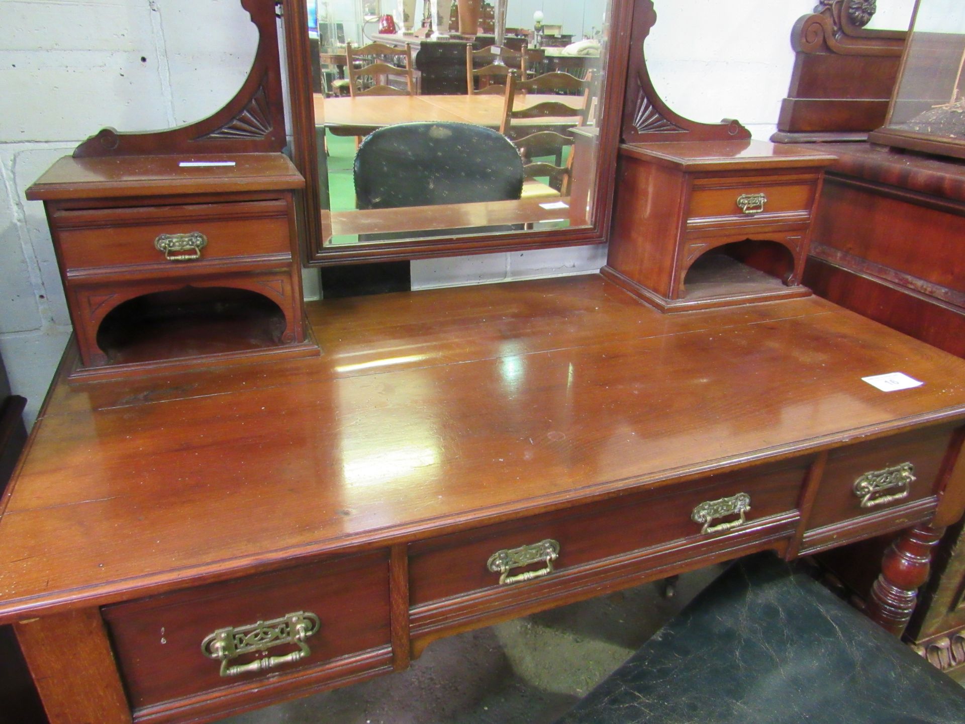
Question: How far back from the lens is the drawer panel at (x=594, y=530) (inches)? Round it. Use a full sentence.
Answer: From where the picture was taken, the drawer panel at (x=594, y=530) is about 41 inches away.

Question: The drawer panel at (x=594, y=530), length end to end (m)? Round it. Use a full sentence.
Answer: Measured along its longest side, the drawer panel at (x=594, y=530) is about 0.46 meters.

